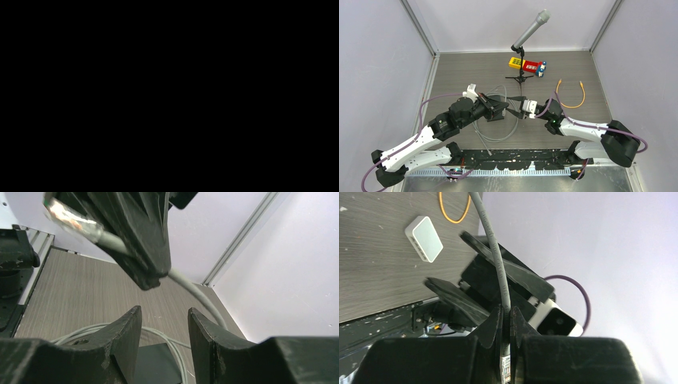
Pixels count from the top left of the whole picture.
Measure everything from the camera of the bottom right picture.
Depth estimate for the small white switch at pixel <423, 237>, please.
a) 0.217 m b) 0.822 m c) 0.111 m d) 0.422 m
d
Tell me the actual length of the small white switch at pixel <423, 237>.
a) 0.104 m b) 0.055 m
a
